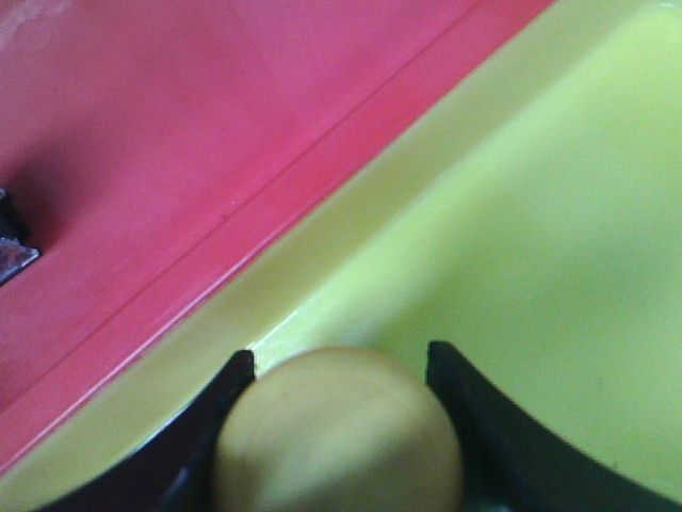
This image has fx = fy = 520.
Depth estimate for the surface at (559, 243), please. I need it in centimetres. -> ~16.0 centimetres
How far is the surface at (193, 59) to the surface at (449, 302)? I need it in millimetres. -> ~124 millimetres
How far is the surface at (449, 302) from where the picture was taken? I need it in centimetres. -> ~16.1 centimetres
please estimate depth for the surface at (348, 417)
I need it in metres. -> ~0.082 metres
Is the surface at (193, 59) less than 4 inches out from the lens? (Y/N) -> N
